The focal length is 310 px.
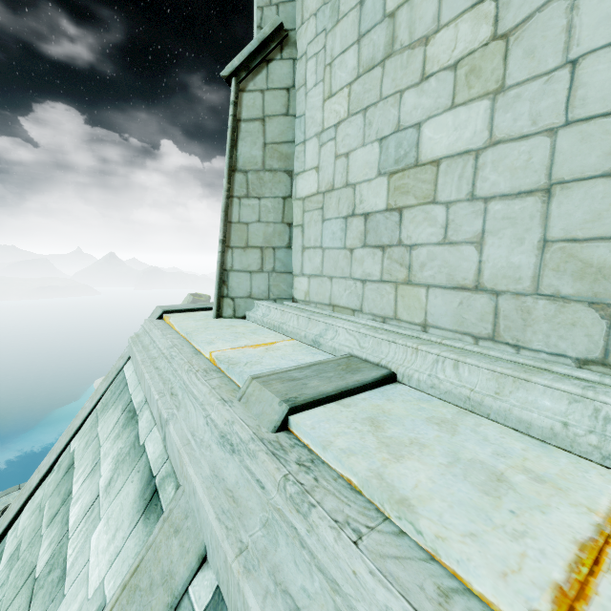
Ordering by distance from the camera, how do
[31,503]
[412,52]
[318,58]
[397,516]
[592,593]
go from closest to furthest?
[592,593] < [397,516] < [412,52] < [318,58] < [31,503]

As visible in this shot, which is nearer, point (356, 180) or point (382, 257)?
point (382, 257)

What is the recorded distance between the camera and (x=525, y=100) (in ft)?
6.63

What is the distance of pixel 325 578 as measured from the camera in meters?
1.08

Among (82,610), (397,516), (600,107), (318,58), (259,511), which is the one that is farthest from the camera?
(318,58)

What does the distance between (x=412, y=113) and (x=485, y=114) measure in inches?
26.7

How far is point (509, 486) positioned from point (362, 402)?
0.90 metres

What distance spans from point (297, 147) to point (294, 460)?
3.97 m

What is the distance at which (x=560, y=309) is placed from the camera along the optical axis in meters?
1.94

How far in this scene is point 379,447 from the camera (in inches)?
61.1

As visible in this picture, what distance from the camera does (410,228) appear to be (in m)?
2.81

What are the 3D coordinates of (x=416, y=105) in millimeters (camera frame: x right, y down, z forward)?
(973, -1751, 2674)

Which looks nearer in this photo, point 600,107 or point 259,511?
point 259,511

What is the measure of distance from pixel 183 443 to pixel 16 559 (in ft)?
11.2

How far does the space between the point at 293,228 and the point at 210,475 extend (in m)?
3.37

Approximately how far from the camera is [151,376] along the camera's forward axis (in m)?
3.33

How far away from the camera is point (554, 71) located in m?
1.89

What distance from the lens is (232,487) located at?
166cm

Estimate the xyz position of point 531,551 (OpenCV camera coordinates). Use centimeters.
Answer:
(74, 81, 100)

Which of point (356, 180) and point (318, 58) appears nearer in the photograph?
point (356, 180)

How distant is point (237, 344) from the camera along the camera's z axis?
11.1ft

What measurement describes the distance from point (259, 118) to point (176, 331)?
3.19m

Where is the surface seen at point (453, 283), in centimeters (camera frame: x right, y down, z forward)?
(122, -18, 251)
